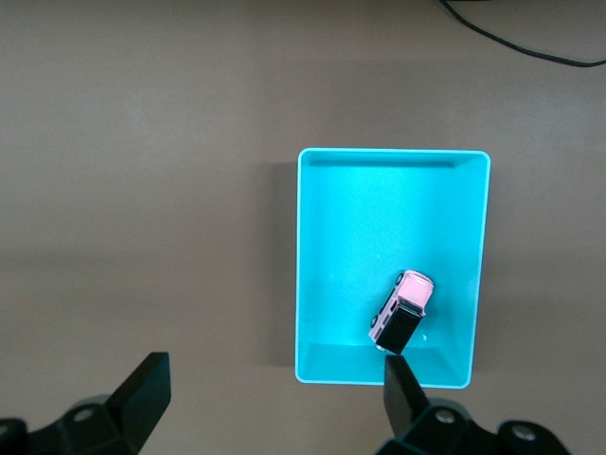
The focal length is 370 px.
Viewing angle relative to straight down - 9°
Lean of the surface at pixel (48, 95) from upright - 90°
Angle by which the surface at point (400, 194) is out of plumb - 90°
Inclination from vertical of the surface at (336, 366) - 6°
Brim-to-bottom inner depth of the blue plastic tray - 9.1 cm
